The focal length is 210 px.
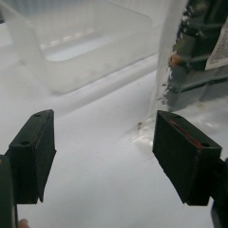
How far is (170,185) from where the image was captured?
186mm

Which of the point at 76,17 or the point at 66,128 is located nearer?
the point at 66,128

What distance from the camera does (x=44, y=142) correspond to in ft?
0.260

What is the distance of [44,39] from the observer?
327mm

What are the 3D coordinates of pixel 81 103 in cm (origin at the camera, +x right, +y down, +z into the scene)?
(-4.1, -1.3, 24.9)

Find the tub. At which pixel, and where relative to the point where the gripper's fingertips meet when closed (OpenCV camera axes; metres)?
(73, 47), offset (-0.062, -0.122, 0.231)

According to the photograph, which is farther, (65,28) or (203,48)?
(65,28)

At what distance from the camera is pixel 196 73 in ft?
0.707

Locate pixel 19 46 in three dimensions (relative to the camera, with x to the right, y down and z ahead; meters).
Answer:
(-0.128, -0.092, 0.263)

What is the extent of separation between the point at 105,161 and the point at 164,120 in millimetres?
113

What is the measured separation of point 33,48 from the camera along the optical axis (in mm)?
217

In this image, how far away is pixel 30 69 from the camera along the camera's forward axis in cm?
27.9

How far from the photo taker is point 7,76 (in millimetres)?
276

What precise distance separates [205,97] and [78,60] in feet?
0.517

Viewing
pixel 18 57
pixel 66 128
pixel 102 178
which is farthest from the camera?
pixel 18 57

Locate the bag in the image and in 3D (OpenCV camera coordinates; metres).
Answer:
(216,52), at (0.093, -0.057, 0.205)

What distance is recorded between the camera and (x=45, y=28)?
12.60 inches

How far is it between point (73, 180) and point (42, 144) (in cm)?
11.2
